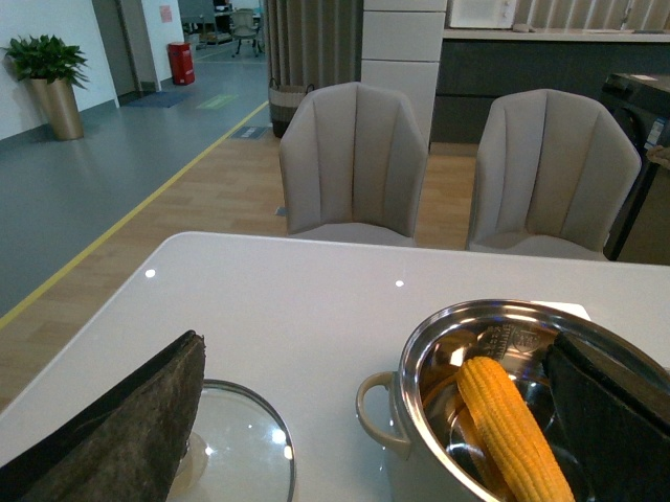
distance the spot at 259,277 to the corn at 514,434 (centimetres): 49.0
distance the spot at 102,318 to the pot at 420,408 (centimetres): 53.2
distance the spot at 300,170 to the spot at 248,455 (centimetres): 106.3
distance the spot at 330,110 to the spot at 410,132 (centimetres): 26.4
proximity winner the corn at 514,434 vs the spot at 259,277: corn at 514,434
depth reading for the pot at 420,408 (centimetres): 32.9
